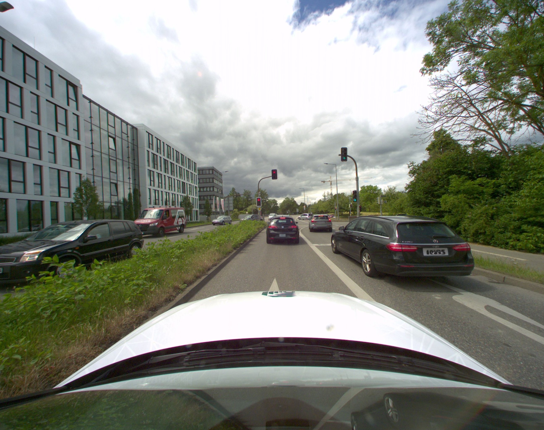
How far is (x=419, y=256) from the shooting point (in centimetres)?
379

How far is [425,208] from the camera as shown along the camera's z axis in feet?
47.3

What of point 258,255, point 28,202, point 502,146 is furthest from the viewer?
point 28,202

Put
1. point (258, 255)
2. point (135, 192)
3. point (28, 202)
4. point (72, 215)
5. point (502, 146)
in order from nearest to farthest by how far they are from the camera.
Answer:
point (258, 255) → point (502, 146) → point (28, 202) → point (72, 215) → point (135, 192)

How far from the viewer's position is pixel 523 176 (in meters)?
9.62

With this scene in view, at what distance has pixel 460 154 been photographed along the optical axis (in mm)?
13504

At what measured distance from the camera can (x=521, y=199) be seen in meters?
8.56

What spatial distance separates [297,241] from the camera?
34.9 ft

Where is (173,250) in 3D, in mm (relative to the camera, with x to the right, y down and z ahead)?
(-2870, 1018, 5704)

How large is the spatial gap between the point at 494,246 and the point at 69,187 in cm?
3682

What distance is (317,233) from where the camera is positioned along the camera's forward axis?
621 inches

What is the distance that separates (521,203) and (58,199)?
36.4m

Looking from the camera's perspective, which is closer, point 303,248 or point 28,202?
point 303,248

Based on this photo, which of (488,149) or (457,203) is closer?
(457,203)

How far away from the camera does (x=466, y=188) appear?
11.4m

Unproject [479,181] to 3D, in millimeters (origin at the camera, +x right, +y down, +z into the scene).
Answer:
(10712, -1645, 10681)

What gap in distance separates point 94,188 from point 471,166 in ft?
104

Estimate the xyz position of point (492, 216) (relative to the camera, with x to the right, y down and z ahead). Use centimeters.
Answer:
(1088, 16, 1024)

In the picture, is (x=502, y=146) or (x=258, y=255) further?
(x=502, y=146)

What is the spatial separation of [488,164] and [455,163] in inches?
70.7

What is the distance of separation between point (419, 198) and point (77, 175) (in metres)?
35.9

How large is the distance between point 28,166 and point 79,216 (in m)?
6.37

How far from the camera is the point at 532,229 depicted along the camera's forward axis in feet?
27.1
